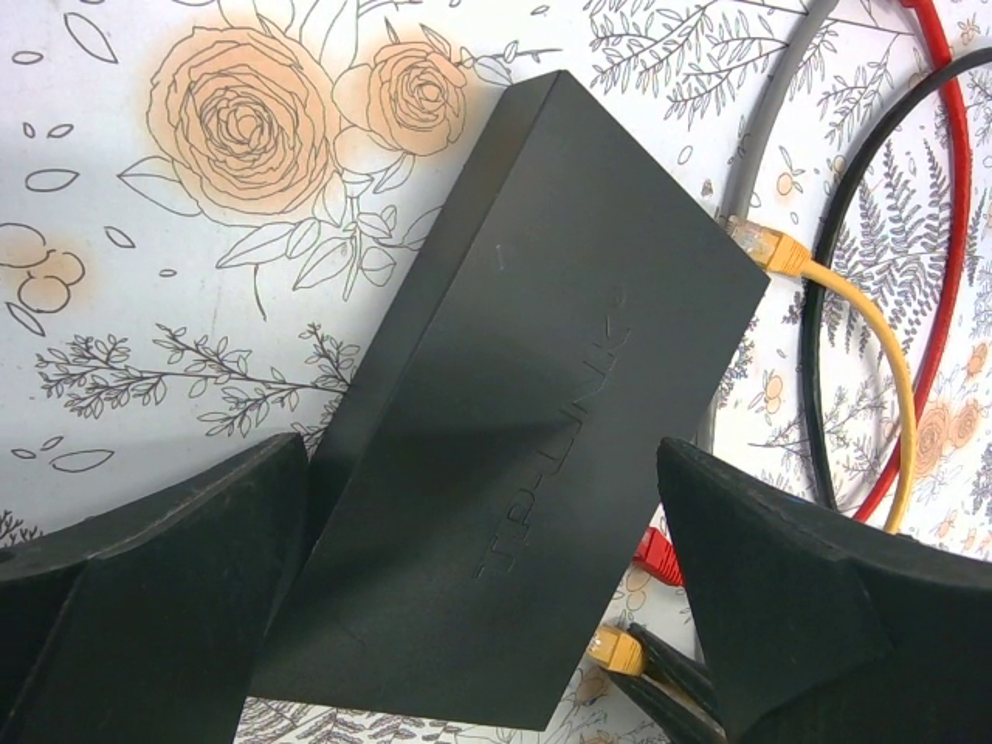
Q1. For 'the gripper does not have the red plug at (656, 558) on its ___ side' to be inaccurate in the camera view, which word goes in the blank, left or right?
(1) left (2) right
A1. (2) right

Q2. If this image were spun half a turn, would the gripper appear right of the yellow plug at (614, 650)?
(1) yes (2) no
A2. (1) yes

